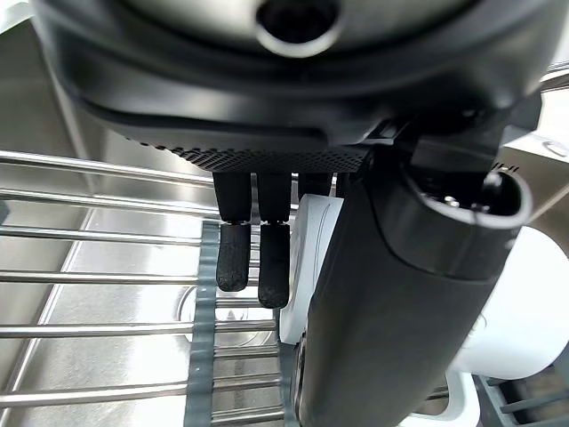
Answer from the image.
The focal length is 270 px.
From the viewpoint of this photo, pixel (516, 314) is 11.0 cm away.
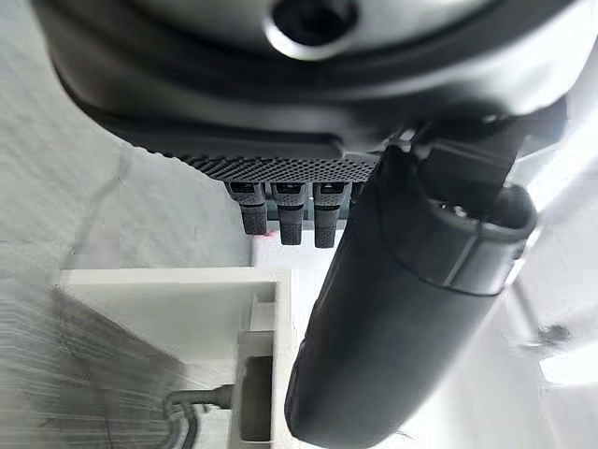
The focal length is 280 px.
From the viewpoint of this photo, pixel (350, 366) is 7.6 cm away.
